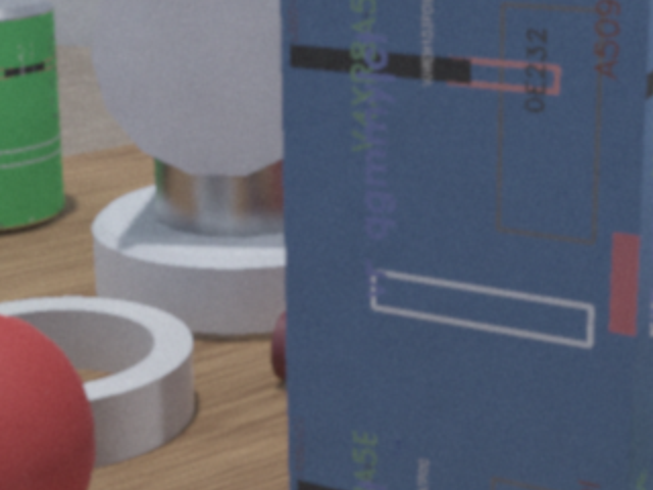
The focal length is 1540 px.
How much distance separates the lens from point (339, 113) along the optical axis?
1.189 ft

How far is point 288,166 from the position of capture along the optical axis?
37.3cm

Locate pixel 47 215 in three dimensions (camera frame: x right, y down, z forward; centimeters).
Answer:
(-13.7, -1.4, 75.3)

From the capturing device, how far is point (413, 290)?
366 millimetres

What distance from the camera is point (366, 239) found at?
1.209 ft

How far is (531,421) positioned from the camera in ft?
1.184

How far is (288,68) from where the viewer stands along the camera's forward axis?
0.366 metres

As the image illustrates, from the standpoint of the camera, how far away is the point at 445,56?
0.345 meters

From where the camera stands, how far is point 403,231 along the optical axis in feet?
1.191

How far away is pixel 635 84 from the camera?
327 millimetres
